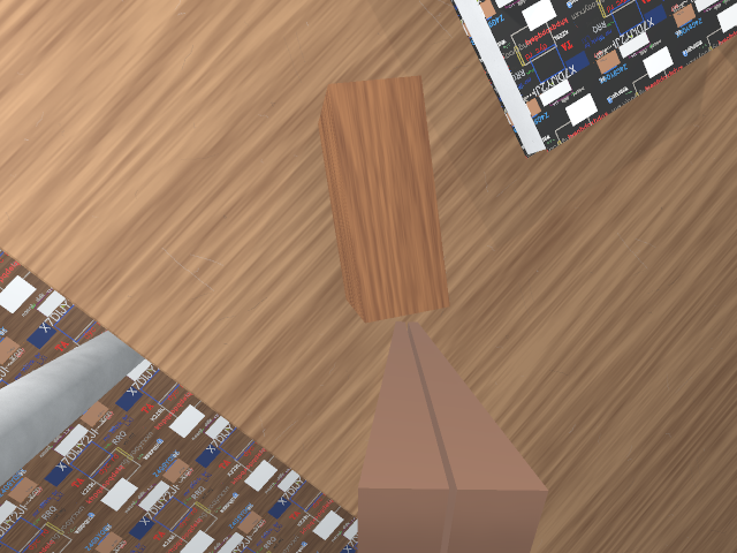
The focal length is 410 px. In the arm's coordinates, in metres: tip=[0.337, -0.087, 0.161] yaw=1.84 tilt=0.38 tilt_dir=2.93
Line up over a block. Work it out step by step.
Block: pixel (384, 197)
Spot straight below the gripper: (335, 273)
Offset right in the image ~ 0.015 m
Offset up in the image ~ 0.045 m
Image right, in the arm's axes = (cos(yaw), sin(yaw)) = (cos(1.84), sin(1.84)) = (-0.266, 0.964)
Image up, in the arm's axes = (-sin(yaw), cos(yaw)) = (-0.964, -0.266)
Move = offset right * image right + offset up * image up = 0.015 * (-0.266, 0.964) + 0.045 * (-0.964, -0.266) = (-0.047, 0.002) m
Goal = tip + move = (0.337, -0.087) + (-0.047, 0.002) = (0.290, -0.085) m
Length of the move = sqrt((-0.047)**2 + 0.002**2) = 0.047 m
Lined up before moving (within 0.02 m)? 0.047 >= 0.02, so no
